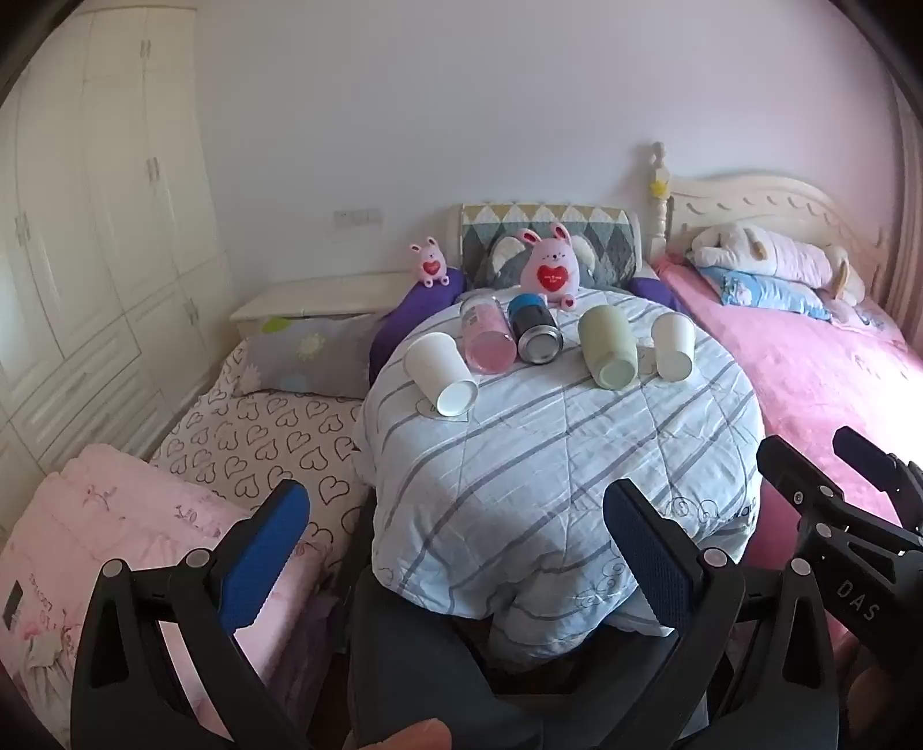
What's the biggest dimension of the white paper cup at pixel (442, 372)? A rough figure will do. 4 inches
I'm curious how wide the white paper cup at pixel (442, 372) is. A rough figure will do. 2 inches
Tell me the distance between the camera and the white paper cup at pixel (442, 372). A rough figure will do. 15 inches
